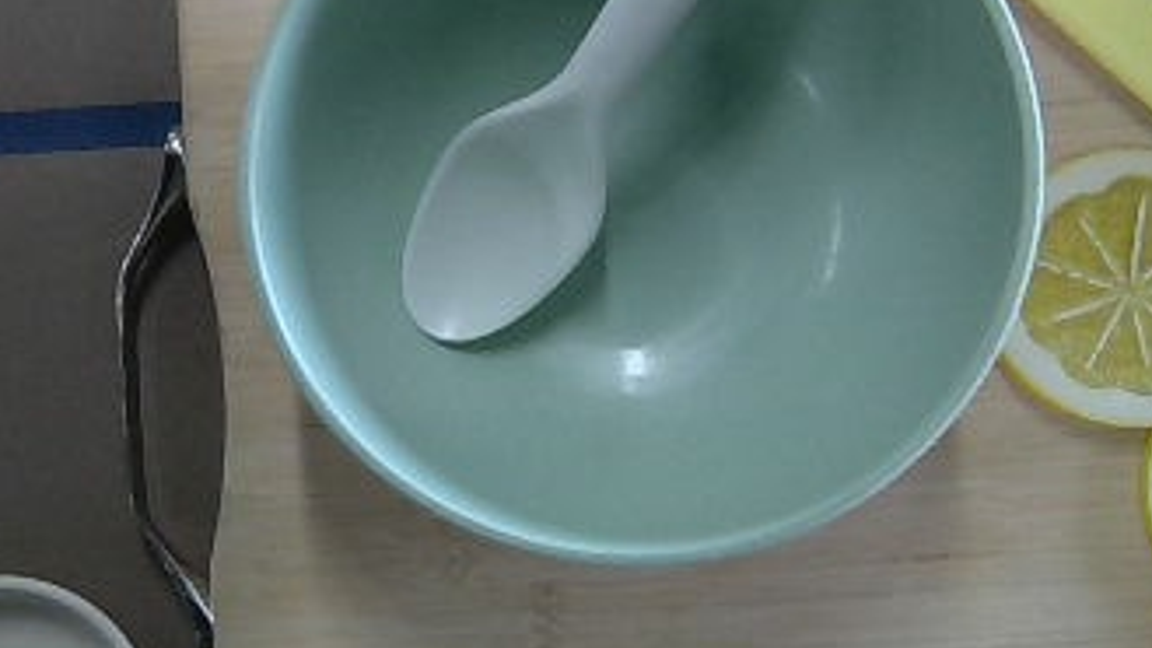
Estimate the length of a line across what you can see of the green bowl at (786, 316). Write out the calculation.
Real size ≈ 13.5 cm
Opposite edges: (271, 45), (1013, 310)
Size in the image = √((1013 - 271)² + (310 - 45)²) = 788 px
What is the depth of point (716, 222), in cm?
32.5
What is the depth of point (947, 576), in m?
0.342
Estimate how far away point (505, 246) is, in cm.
31.8
